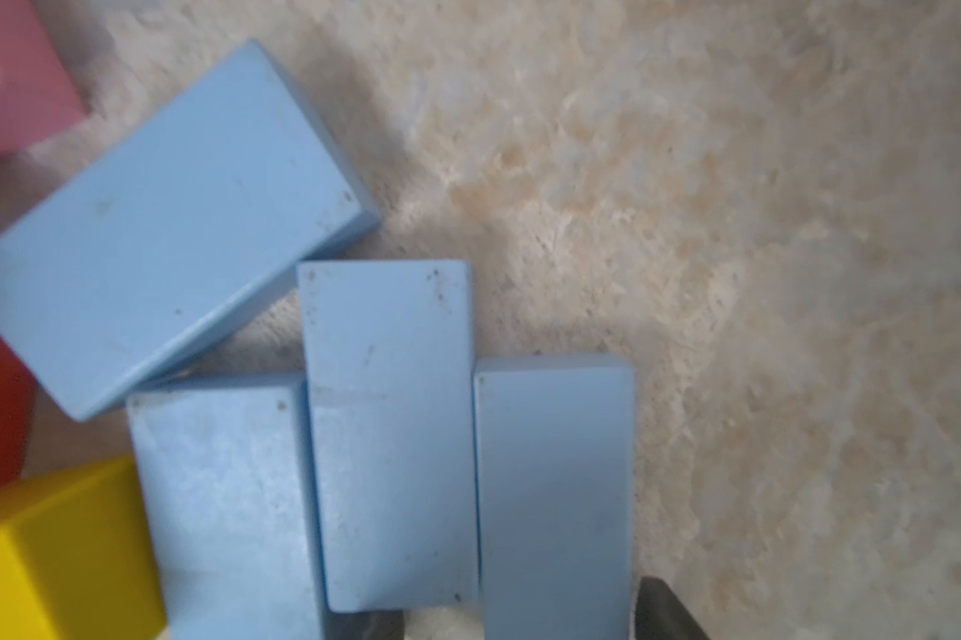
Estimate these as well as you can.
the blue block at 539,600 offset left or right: Right 3 millimetres.
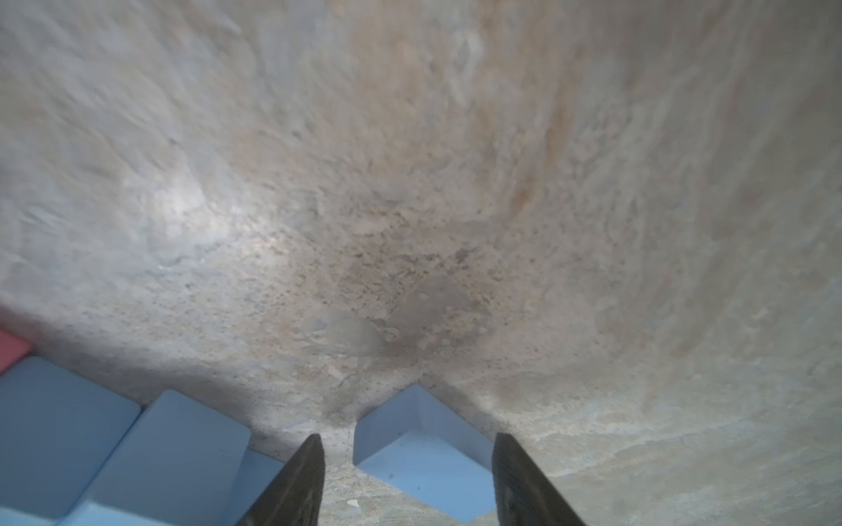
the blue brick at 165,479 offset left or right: Left 66 millimetres.
